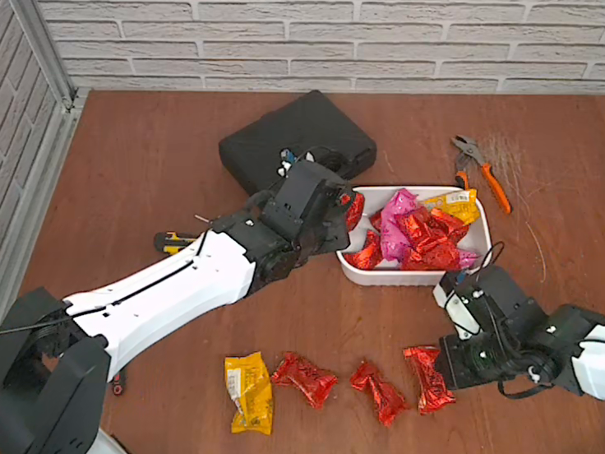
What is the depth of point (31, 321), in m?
0.454
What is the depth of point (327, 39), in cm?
116.8
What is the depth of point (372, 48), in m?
1.184
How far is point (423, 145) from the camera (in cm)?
115.6
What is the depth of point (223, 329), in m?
0.919
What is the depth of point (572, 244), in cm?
101.9
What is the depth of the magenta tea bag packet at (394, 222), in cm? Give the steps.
Edge pixels: (385, 255), (404, 188)
True span ≈ 11.4 cm
Span in the image = √((404 − 385)² + (255 − 188)²) = 70 px
Focal length ≈ 600 px
Depth = focal length × true span ÷ span in the image = 600 × 11.4 ÷ 70 = 97.7 cm
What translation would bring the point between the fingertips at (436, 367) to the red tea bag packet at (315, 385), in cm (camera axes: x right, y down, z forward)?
-17.3, 1.7, -2.3
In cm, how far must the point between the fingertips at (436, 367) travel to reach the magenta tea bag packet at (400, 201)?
26.3
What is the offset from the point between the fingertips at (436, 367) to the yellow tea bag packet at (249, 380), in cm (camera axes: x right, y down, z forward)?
-26.3, 0.4, -3.8
